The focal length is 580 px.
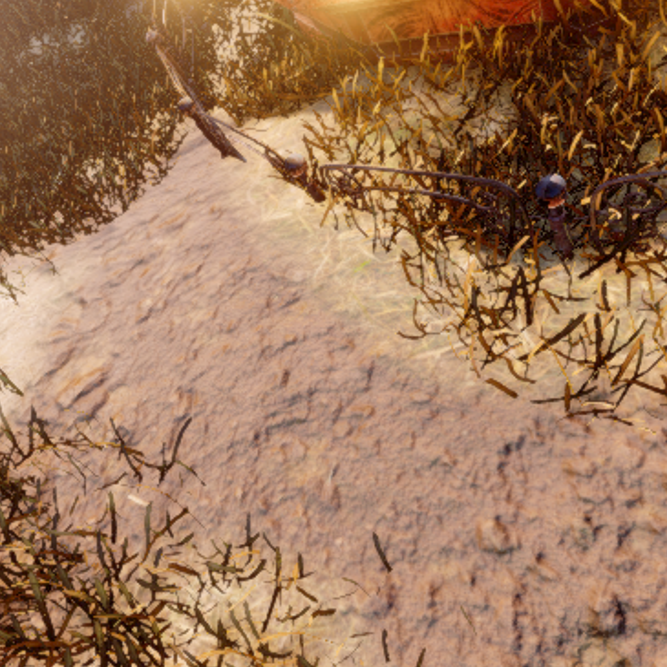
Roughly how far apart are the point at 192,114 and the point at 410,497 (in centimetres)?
454

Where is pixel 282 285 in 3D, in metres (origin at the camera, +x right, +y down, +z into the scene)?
(-0.37, -0.34, 4.18)

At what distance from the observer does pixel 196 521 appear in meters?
3.25

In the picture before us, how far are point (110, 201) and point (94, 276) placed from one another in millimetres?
1320

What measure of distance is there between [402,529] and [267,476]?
824mm

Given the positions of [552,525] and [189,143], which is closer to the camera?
[552,525]

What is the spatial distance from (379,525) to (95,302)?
11.1 ft

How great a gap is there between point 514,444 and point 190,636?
6.22ft

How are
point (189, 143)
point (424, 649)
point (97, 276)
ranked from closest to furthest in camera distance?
1. point (424, 649)
2. point (97, 276)
3. point (189, 143)

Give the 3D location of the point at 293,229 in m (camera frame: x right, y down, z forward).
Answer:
(-0.33, -0.82, 4.63)

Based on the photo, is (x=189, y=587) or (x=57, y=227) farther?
(x=57, y=227)

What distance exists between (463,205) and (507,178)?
2.01 feet

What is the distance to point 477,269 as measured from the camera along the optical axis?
3.78 meters

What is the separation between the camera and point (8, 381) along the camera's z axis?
4359 mm

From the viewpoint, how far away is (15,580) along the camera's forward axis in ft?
10.7

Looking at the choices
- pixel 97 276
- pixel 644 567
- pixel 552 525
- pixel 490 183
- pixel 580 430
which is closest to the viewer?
pixel 644 567

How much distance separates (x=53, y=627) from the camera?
3172mm

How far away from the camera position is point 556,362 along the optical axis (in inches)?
128

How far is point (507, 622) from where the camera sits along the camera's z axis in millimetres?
2502

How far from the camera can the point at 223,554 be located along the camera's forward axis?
10.1ft

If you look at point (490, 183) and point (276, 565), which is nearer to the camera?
point (276, 565)

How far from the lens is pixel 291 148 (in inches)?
219

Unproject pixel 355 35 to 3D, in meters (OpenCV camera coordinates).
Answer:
(0.20, -2.87, 5.72)
